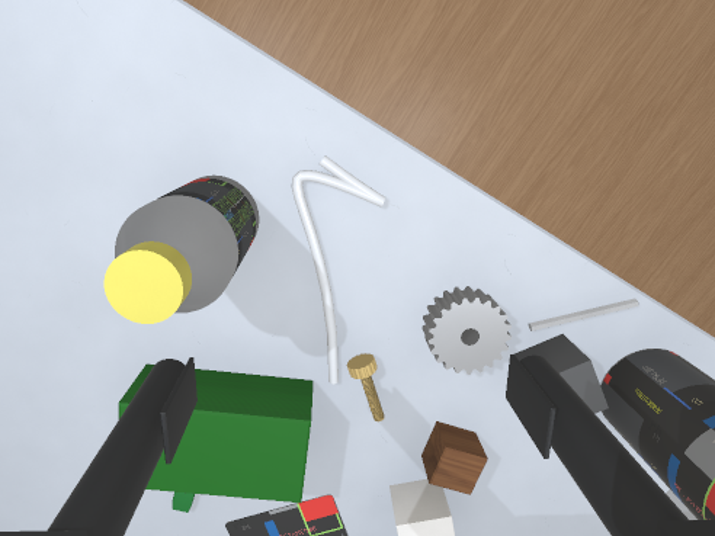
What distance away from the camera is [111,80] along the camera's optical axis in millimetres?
278

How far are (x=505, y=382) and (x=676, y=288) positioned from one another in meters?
0.983

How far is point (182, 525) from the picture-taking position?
0.377m

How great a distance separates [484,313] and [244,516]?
23.9cm

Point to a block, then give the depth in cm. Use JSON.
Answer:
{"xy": [239, 437], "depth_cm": 29.9}

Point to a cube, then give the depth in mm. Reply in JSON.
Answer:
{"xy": [454, 458], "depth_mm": 335}

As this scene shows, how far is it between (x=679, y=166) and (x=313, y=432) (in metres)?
1.034

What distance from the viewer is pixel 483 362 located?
1.065ft

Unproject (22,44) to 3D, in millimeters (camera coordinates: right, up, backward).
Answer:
(-193, 129, -269)

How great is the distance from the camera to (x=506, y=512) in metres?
0.389

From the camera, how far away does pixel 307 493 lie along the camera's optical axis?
0.374 meters

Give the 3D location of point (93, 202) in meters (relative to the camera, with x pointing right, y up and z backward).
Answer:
(-0.165, 0.041, -0.299)

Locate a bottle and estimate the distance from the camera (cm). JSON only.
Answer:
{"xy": [180, 250], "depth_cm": 19.8}

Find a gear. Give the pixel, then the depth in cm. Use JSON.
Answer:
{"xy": [461, 317], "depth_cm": 31.4}

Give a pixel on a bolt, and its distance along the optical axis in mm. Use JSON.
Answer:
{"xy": [364, 371], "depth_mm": 325}

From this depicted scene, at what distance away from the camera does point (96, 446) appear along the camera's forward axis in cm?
35.2

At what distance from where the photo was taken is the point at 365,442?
0.364 meters

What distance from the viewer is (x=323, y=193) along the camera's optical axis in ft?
1.005

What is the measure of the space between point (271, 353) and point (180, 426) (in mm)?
189
